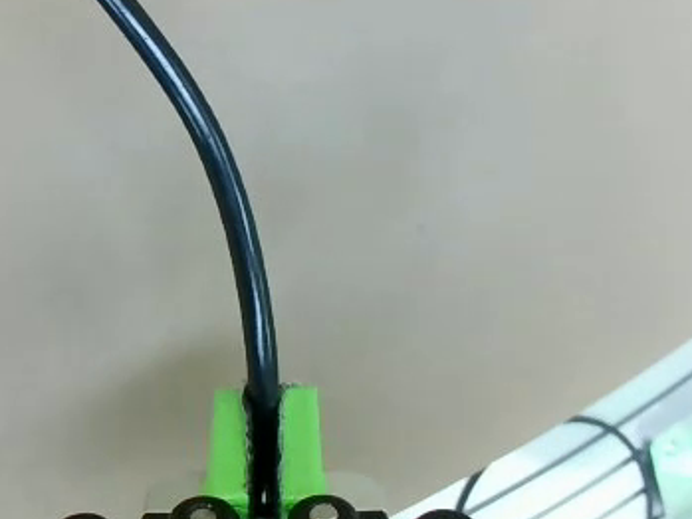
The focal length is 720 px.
lens-to-spot at pixel (359, 181) distance:
24.2 centimeters
distance camera to the spot at pixel (470, 232):
25.2 centimeters
nearer the camera, the spot at pixel (286, 197) or the spot at pixel (506, 472):
the spot at pixel (286, 197)
the spot at pixel (110, 321) observed depth:
23.0 centimeters
depth at the spot at pixel (437, 464):
26.0 centimeters
sensor-to-spot at pixel (583, 218) distance:
26.1 centimeters
